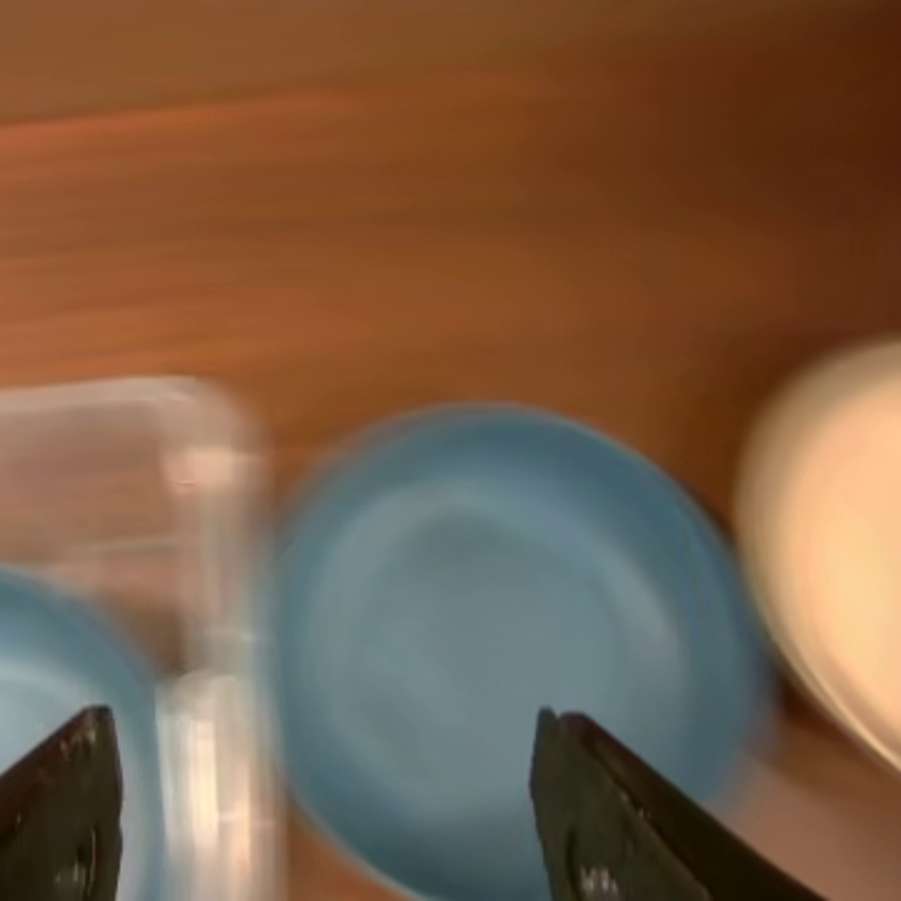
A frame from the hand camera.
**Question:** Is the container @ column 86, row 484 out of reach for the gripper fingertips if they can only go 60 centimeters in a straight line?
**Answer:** No.

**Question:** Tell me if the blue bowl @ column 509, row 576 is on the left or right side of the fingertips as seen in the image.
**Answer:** Right.

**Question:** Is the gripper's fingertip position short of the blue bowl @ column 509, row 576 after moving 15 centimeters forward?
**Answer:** Yes.

